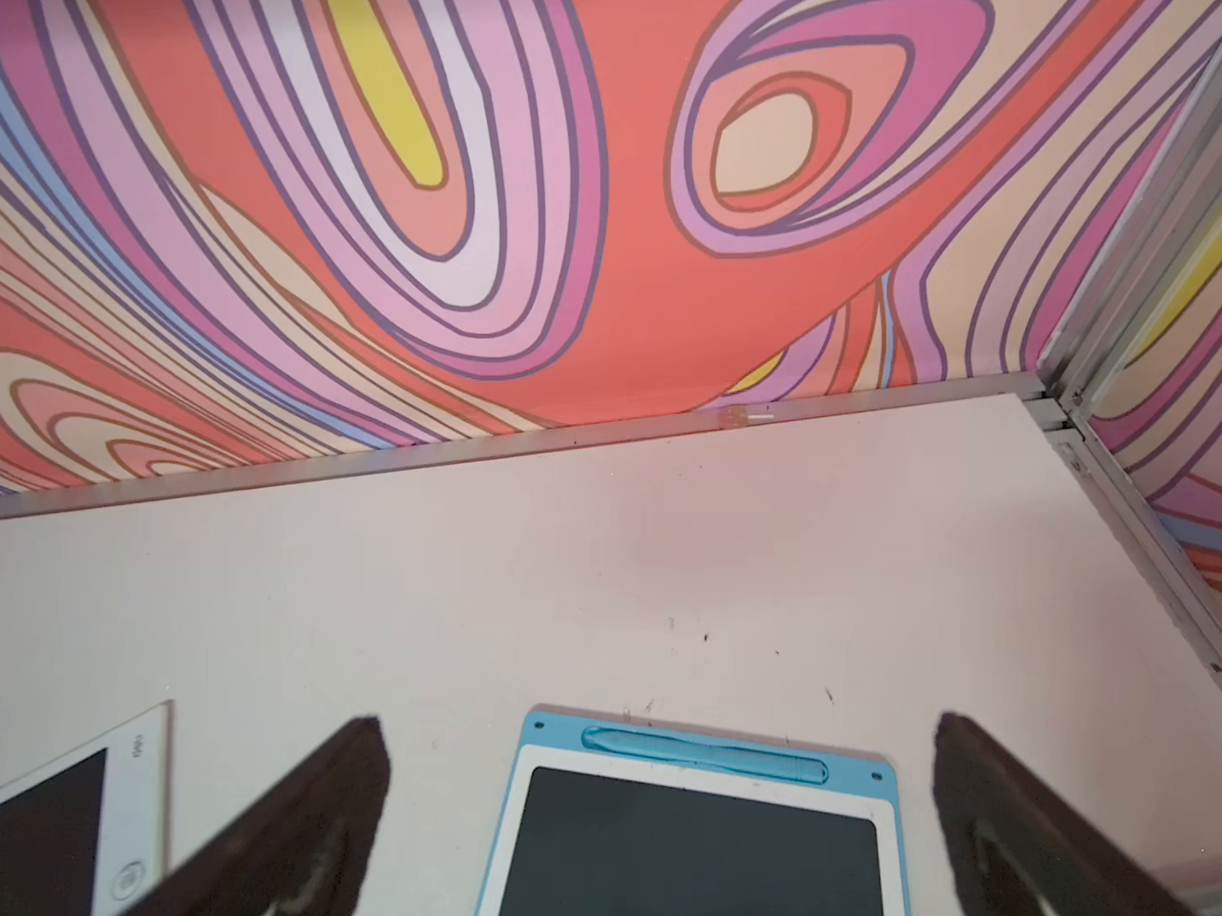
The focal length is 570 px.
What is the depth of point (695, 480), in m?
0.41
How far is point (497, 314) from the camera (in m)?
0.38
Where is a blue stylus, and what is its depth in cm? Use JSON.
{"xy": [706, 752], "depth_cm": 29.5}
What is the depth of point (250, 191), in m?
0.32
